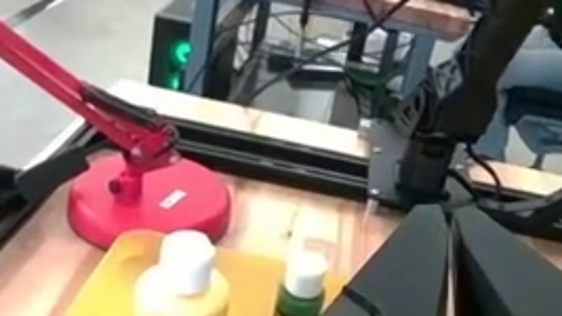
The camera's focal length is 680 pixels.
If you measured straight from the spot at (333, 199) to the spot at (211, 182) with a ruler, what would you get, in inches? 5.7
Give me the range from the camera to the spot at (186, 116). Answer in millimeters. 877
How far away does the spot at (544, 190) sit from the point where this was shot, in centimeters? 84.4
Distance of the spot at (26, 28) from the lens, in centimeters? 330.3
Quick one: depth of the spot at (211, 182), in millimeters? 706
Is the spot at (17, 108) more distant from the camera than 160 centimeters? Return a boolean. True
